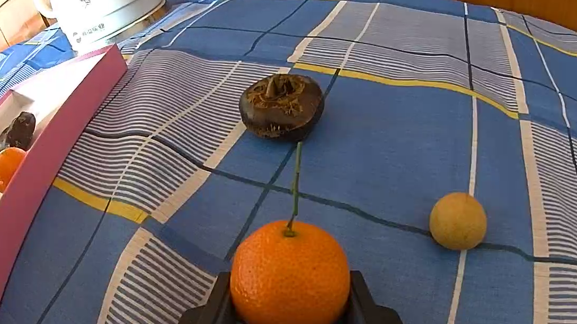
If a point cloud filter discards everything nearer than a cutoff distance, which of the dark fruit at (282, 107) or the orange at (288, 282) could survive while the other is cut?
The dark fruit.
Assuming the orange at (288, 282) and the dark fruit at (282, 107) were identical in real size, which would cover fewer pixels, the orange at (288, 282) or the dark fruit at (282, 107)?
The dark fruit.
